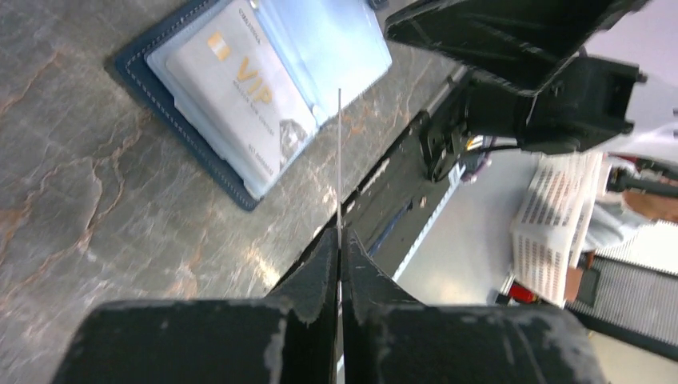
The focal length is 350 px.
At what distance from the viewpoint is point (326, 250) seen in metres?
0.115

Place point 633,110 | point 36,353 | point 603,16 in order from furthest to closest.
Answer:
point 633,110, point 36,353, point 603,16

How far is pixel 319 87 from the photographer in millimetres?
219

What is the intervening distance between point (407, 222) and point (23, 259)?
0.295m

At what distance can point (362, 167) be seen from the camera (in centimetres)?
28.9

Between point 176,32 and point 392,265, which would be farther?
point 392,265

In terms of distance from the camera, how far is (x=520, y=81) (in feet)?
0.535

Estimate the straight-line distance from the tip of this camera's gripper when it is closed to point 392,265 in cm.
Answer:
21.9

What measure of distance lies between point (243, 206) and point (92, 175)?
7.7cm

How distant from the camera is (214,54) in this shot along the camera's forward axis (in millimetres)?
166

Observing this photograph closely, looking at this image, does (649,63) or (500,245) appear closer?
(649,63)

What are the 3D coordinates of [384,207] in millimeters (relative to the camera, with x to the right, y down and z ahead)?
(38, 14, 326)

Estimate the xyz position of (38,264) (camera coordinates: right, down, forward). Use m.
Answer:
(-0.125, 0.029, 0.140)

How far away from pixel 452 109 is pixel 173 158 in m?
0.293

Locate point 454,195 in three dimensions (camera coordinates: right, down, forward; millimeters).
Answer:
(140, 3, 441)

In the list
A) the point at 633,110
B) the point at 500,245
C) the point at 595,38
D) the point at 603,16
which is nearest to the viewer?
the point at 603,16

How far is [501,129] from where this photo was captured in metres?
0.368

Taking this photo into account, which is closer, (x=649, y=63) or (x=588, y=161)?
(x=649, y=63)

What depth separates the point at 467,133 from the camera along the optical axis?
0.399 metres

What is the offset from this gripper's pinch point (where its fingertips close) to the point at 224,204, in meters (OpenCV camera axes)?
(-0.067, -0.012, 0.050)

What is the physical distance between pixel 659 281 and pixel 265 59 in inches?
180.52

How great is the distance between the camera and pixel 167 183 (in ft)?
0.566

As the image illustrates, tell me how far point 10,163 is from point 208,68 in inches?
3.35

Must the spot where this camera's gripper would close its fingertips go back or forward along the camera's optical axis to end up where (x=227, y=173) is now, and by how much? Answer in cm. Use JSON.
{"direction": "forward", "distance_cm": 4.1}

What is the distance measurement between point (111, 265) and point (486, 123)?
0.357m

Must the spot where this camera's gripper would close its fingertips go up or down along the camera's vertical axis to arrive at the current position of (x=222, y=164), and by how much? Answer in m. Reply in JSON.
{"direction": "up", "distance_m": 0.034}

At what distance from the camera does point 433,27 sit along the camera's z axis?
15.8 cm
